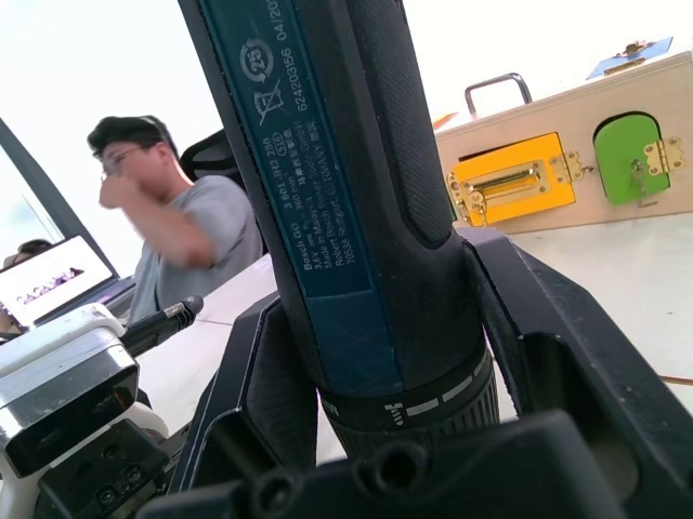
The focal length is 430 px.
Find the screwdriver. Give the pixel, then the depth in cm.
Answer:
[357,215], 6.5 cm

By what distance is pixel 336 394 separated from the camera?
7.8cm

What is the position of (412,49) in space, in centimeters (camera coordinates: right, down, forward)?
(1.1, -3.3, 6.7)

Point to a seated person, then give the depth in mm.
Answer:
[179,237], 881 mm

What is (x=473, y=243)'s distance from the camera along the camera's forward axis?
0.078m

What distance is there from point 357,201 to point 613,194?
1.330ft

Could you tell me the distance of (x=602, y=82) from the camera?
13.93 inches

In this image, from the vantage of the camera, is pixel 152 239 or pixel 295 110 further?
pixel 152 239

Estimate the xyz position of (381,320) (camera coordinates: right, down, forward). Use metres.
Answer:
(0.006, 0.011, 0.070)

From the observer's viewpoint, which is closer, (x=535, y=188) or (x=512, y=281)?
(x=512, y=281)

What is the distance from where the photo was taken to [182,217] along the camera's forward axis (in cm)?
89.5

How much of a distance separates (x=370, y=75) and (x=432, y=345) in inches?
1.75

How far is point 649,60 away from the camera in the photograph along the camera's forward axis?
33.4cm

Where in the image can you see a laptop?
(49, 281)

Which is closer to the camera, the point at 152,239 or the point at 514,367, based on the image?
the point at 514,367

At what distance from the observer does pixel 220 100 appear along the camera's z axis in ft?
0.216

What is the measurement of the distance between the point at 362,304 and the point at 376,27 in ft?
0.137

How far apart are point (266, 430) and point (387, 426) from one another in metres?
0.024

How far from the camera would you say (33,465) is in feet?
0.414

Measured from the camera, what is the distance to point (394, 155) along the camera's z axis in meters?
0.065
